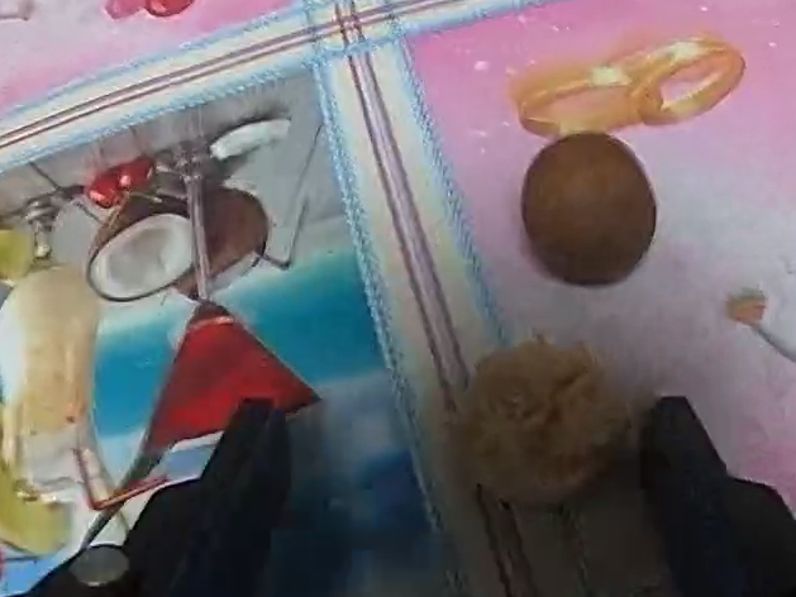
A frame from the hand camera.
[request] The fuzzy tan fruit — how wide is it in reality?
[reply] 1.0 inches
